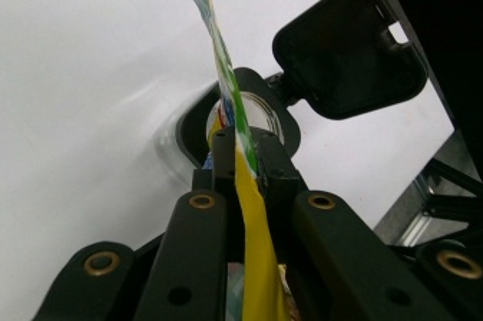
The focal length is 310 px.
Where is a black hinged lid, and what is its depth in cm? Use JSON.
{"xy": [347, 53], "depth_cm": 17.5}
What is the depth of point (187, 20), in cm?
28.0
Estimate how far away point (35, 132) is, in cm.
23.0
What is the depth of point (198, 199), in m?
0.078
